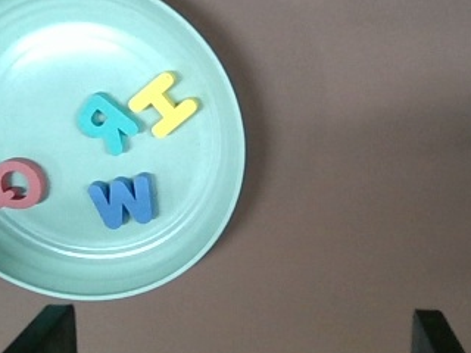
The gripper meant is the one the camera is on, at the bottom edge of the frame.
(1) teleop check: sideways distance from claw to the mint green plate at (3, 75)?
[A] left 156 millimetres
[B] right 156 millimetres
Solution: A
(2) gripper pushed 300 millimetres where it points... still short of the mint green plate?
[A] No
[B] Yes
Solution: A
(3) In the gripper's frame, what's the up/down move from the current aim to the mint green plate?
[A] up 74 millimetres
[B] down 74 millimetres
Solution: A
